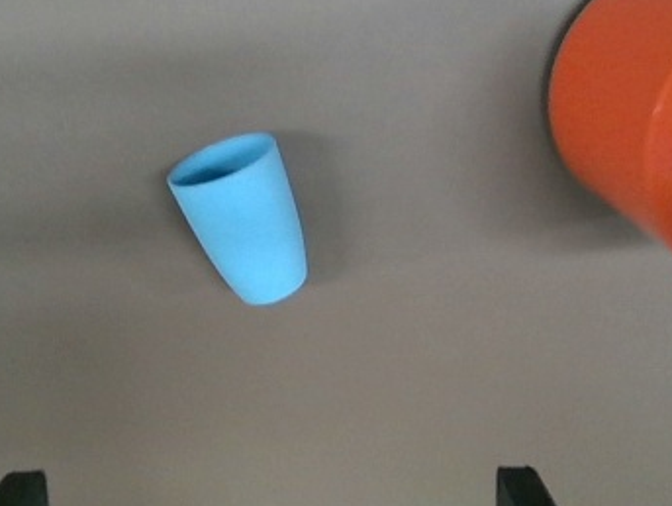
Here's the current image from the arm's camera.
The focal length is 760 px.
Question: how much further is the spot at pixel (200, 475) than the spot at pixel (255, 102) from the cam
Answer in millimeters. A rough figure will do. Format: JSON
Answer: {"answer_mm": 126}

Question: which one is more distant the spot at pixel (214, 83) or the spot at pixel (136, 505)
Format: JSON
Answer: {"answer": "spot at pixel (136, 505)"}

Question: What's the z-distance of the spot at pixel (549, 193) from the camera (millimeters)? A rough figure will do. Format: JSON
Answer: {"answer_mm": 572}

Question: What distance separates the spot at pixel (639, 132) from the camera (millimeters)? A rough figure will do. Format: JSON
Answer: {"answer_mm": 404}

